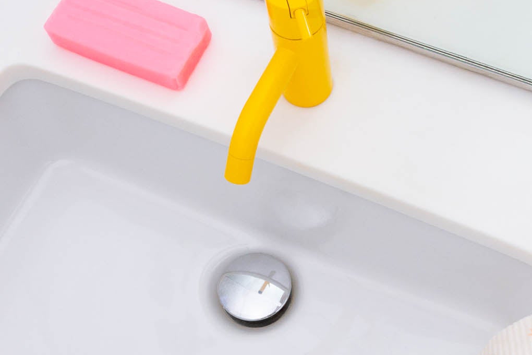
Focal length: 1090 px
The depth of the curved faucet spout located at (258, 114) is 71.7 cm.
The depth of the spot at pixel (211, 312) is 89.1 cm.
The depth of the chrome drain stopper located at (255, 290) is 88.5 cm.
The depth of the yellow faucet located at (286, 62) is 74.3 cm.
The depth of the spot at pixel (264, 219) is 91.0 cm.
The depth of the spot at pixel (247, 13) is 85.1 cm.
